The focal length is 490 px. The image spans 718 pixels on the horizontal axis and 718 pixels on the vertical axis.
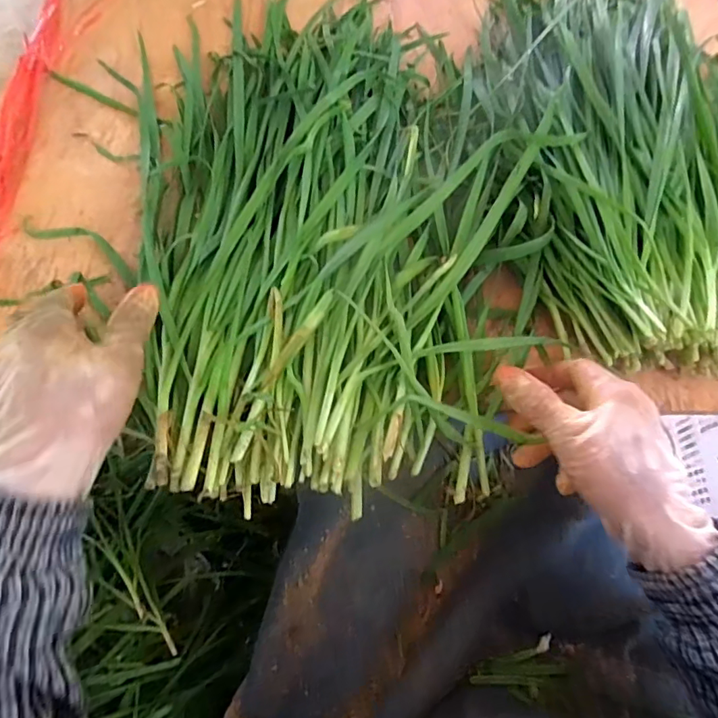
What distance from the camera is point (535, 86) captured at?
0.43m

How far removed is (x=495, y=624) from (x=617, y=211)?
309mm

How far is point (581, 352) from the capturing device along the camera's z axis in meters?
0.36

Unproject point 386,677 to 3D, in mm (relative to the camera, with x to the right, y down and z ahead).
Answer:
(19, 209, 336)

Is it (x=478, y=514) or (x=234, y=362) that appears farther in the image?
(x=478, y=514)

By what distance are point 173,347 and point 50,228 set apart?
0.599ft

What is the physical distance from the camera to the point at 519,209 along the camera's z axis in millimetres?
365

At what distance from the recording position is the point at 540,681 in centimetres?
35.5

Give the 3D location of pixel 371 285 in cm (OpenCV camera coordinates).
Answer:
(0.8, -5.1, 32.7)

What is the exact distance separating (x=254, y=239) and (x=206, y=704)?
41.2 cm

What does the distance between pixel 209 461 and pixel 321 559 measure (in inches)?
5.03

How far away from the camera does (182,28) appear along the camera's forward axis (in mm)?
516

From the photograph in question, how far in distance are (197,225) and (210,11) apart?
0.32m

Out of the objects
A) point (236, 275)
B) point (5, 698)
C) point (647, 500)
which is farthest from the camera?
point (236, 275)

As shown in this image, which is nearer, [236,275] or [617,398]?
[617,398]

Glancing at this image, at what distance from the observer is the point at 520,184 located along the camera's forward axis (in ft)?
1.23

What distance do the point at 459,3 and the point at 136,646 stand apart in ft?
2.35

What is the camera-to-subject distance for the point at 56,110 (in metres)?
0.45

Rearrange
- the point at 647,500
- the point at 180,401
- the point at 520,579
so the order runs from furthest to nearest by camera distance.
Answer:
the point at 520,579
the point at 180,401
the point at 647,500

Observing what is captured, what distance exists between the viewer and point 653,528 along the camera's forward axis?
24.5 centimetres

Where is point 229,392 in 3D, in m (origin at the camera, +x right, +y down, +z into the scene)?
(-0.080, 0.019, 0.307)

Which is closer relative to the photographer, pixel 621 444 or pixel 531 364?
pixel 621 444

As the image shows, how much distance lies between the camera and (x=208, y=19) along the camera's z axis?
0.52 meters
